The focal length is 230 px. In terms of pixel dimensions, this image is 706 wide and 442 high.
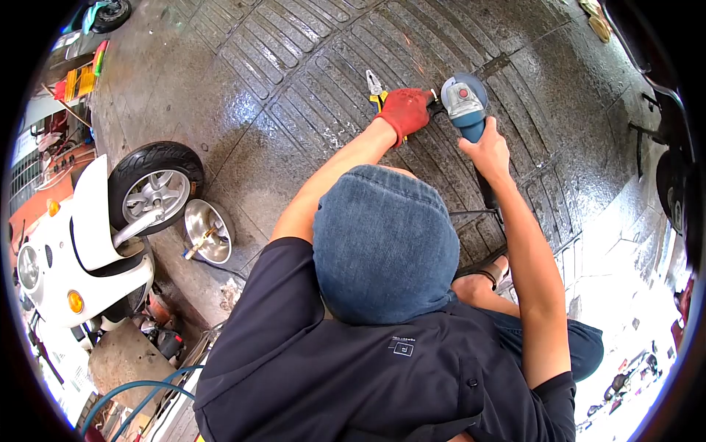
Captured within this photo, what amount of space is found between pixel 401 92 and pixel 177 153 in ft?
1.972

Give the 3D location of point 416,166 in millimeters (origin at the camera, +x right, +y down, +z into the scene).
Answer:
(147, -131, 531)

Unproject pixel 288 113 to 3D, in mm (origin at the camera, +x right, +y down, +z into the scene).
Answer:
(-180, -283, 536)

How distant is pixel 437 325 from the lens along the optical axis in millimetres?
248

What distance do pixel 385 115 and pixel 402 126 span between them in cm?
3.7

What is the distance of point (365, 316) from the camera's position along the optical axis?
205mm

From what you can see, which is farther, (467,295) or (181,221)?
(181,221)

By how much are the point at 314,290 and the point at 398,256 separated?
0.128 meters

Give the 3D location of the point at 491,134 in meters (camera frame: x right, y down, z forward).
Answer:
(0.250, -0.158, 0.341)

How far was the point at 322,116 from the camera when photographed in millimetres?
524

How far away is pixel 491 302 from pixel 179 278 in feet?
4.486

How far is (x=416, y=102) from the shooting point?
36.7 centimetres

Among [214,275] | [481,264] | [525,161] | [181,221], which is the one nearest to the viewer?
[525,161]

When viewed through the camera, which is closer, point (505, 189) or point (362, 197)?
point (362, 197)

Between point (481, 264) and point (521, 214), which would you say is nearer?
point (521, 214)

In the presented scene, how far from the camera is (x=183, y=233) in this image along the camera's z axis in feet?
2.698

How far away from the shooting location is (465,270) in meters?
0.614

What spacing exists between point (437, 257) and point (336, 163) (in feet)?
0.760

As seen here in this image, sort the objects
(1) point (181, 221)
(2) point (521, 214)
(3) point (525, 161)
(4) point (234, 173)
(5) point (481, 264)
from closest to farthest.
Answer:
(2) point (521, 214) < (3) point (525, 161) < (5) point (481, 264) < (4) point (234, 173) < (1) point (181, 221)

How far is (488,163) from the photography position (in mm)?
337

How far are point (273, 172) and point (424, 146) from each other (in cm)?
42.0

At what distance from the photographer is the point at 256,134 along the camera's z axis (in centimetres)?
57.6

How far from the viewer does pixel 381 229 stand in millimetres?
145
